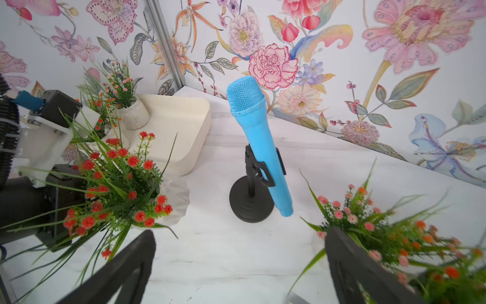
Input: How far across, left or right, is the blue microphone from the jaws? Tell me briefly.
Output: I'd say 8 millimeters to the right.
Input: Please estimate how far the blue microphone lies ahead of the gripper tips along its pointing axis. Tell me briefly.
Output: 147 millimeters more.
